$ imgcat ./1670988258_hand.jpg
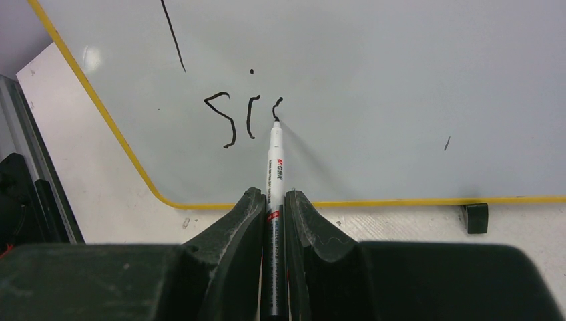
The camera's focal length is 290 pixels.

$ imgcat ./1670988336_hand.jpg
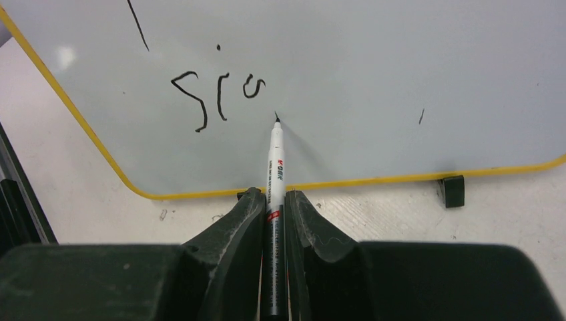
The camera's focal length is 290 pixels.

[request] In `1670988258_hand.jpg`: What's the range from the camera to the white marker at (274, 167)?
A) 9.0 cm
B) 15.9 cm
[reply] B
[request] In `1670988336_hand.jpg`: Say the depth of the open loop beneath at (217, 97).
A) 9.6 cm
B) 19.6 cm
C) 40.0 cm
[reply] B
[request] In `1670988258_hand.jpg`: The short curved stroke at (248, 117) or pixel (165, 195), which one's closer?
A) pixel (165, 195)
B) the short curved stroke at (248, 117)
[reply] B
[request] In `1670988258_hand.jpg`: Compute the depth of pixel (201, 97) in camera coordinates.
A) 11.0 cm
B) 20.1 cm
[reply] B
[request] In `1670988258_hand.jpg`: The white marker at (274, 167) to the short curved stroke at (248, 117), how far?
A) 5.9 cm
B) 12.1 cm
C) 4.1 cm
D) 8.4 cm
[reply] A
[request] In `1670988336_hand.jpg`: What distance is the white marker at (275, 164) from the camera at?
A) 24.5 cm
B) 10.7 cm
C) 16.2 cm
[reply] C
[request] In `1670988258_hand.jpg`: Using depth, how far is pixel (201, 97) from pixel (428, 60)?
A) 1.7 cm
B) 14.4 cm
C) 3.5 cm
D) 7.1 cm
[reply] B
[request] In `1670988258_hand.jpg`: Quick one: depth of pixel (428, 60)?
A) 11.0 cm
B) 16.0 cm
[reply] B
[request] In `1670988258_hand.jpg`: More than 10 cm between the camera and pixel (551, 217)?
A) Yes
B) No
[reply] A
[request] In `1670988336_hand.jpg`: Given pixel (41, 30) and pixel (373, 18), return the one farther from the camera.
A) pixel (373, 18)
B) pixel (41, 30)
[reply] B
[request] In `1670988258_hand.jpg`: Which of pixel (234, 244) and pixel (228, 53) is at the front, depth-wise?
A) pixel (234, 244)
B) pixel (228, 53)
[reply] A
